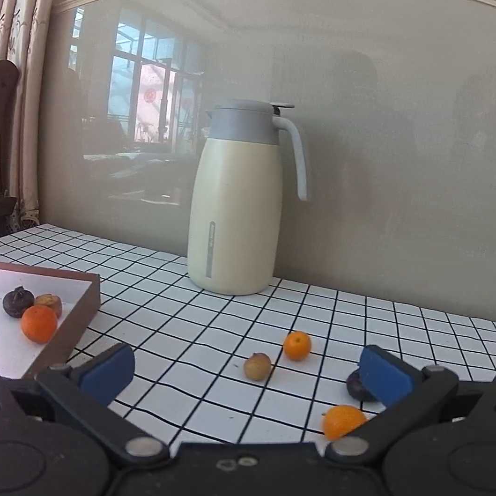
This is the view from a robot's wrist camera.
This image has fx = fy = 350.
Teleop here, how wide is the tan fruit @ x=257, y=366 so I can set the jaws?
A) 10 mm B) 46 mm C) 28 mm D) 17 mm
Answer: C) 28 mm
Can you tell how far the tan fruit @ x=257, y=366 is from the camera?
A) 325 mm B) 587 mm C) 100 mm D) 180 mm
Answer: A) 325 mm
Which is closer: the dark fruit @ x=17, y=300, the cream thermos jug?
A) the dark fruit B) the cream thermos jug
Answer: A) the dark fruit
